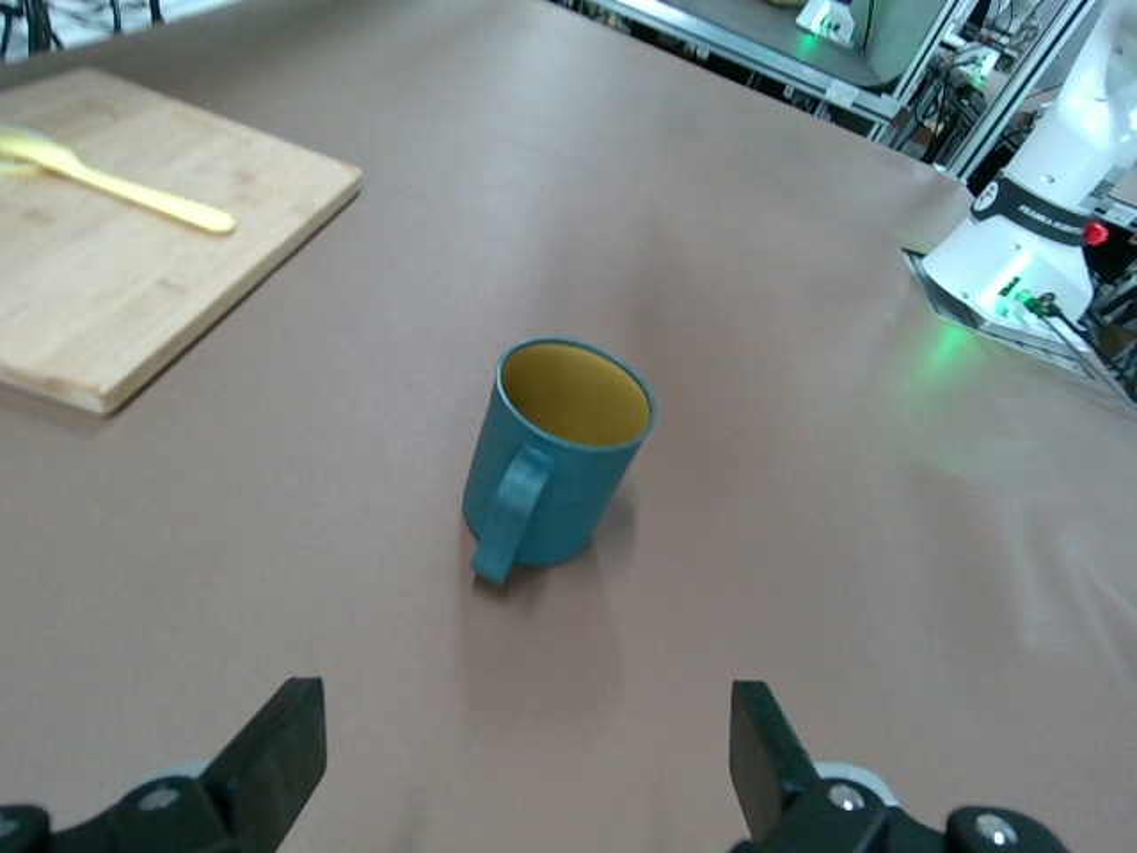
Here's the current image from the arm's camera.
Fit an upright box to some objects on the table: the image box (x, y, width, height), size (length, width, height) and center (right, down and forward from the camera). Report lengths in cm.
teal mug: [464, 339, 192, 246]; [10.4, 8.4, 9.3]; [-1.7, 2.0, 36.0] cm

